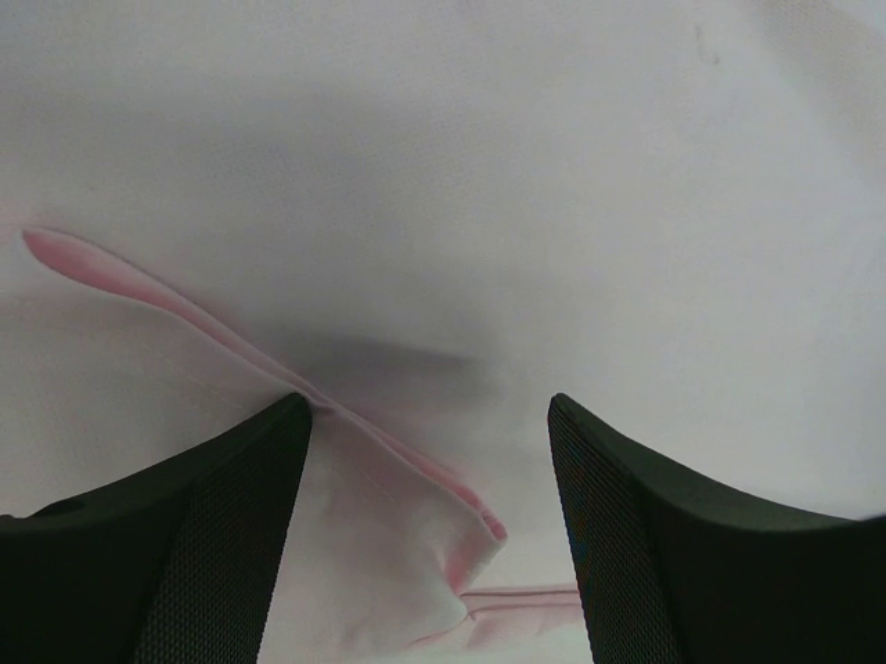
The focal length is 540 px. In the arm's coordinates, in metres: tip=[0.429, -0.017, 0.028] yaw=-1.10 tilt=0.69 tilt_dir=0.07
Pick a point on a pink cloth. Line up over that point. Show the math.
Pink cloth: at (496, 616)
Spot straight below the gripper: (411, 391)
Error right in the picture ≈ 0.031 m
Error up in the picture ≈ -0.091 m
Picture right, in the arm's axes = (cos(yaw), sin(yaw)) = (cos(-1.10), sin(-1.10)) = (0.454, -0.891)
Picture up, in the arm's axes = (-sin(yaw), cos(yaw)) = (0.891, 0.454)
Move = error right · picture right + error up · picture up = 0.031 · (0.454, -0.891) + (-0.091) · (0.891, 0.454) = (-0.067, -0.069) m
Goal = tip + move = (0.429, -0.017) + (-0.067, -0.069) = (0.362, -0.086) m
Distance to move = √((-0.067)² + (-0.069)²) = 0.096 m
Lined up before moving (within 0.02 m)? 0.096 ≥ 0.02, so no
